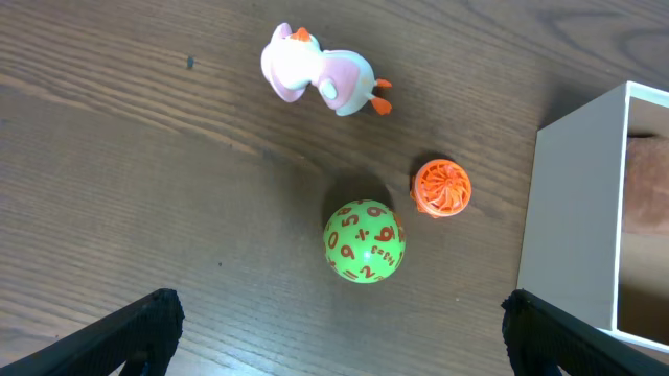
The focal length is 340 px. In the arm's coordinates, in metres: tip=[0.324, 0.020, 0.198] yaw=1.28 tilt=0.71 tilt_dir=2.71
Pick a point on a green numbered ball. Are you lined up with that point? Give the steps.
Green numbered ball: pixel (363, 236)
Where the gripper would land if lowered vertically: (306, 284)
Error right in the picture ≈ 0.037 m
Error up in the picture ≈ 0.035 m
Picture right, in the arm's axes = (cos(yaw), sin(yaw)) = (cos(1.28), sin(1.28)) = (0.287, 0.958)
Picture up, in the arm's axes = (-sin(yaw), cos(yaw)) = (-0.958, 0.287)
Move = error right × picture right + error up × picture up = 0.037 × (0.287, 0.958) + 0.035 × (-0.958, 0.287) = (-0.023, 0.045) m
Target = tip + move = (0.324, 0.020) + (-0.023, 0.045) = (0.301, 0.065) m
Distance to move = √((-0.023)² + 0.045²) = 0.051 m
Lined up (within 0.02 m)? 0.051 ≥ 0.02, so no
